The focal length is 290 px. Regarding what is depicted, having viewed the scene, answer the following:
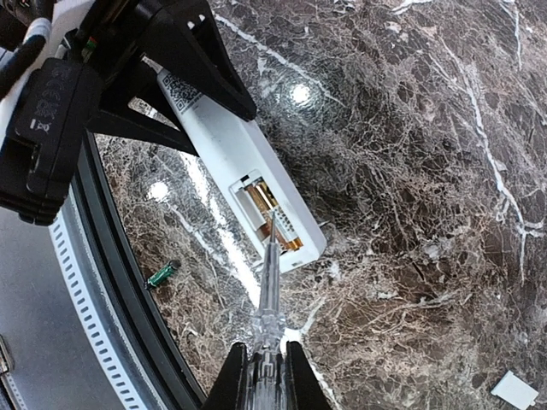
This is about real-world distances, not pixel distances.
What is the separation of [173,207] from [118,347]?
0.575ft

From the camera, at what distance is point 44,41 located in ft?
0.208

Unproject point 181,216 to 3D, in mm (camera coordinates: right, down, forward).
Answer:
(-77, 10, 261)

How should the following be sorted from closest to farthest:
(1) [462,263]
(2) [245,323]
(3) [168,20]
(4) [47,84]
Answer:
1. (4) [47,84]
2. (3) [168,20]
3. (1) [462,263]
4. (2) [245,323]

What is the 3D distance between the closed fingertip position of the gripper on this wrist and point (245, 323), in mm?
155

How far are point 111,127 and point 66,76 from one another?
68 millimetres

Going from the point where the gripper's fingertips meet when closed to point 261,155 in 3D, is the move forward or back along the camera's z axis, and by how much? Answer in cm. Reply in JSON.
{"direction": "forward", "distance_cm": 6.2}

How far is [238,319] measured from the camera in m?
0.241

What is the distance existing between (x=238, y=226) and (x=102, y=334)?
214mm

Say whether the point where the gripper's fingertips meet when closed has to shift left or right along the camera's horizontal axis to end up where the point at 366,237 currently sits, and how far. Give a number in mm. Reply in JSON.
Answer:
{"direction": "right", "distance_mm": 78}

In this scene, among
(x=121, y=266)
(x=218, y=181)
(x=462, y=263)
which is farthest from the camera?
(x=121, y=266)

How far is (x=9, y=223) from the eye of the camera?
34.9 centimetres

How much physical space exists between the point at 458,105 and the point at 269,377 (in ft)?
0.811

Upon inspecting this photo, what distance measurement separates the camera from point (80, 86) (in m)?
0.078

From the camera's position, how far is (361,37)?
226 mm

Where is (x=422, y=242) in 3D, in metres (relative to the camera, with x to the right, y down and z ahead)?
(0.123, 0.028, 0.206)

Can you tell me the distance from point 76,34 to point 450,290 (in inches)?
11.53

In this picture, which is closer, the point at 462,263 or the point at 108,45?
the point at 108,45

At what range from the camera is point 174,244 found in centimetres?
26.1

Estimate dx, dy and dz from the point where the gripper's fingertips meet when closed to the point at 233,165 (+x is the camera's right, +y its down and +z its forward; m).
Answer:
(-0.018, -0.075, 0.069)

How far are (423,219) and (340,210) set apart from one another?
6.8 cm

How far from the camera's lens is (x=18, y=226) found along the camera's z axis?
340 mm

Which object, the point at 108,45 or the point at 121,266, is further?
the point at 121,266

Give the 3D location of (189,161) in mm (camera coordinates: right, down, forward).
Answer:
(-70, -41, 262)

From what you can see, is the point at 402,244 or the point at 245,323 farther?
the point at 245,323

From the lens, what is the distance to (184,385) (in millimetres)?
253

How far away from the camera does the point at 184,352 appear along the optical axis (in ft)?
0.832
